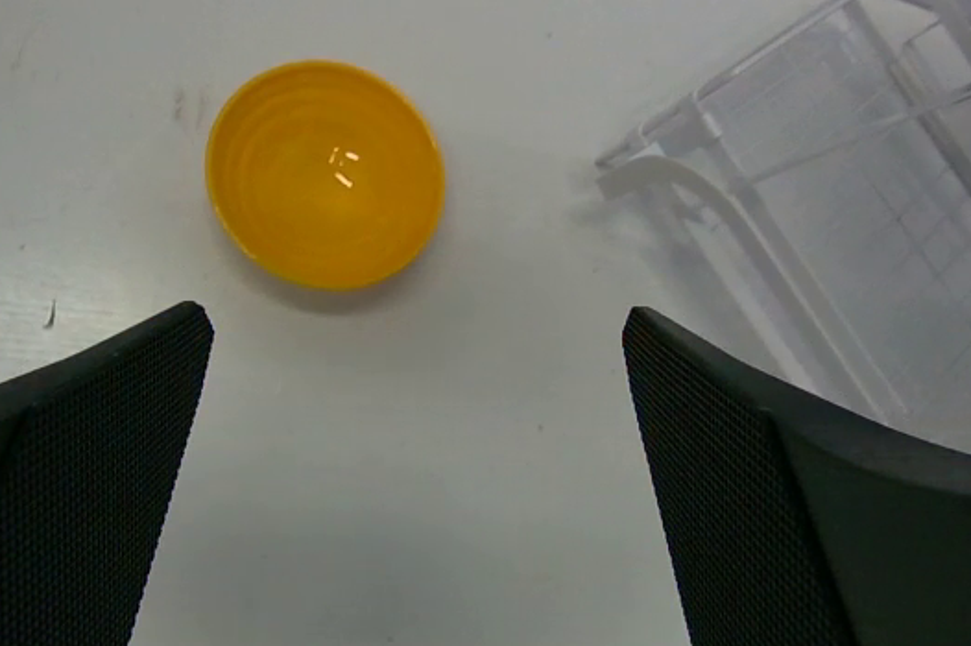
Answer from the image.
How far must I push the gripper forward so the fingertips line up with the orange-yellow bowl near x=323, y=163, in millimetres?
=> I'd say 209 millimetres.
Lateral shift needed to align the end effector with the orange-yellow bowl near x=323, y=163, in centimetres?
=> It comes to 6.4 centimetres left.
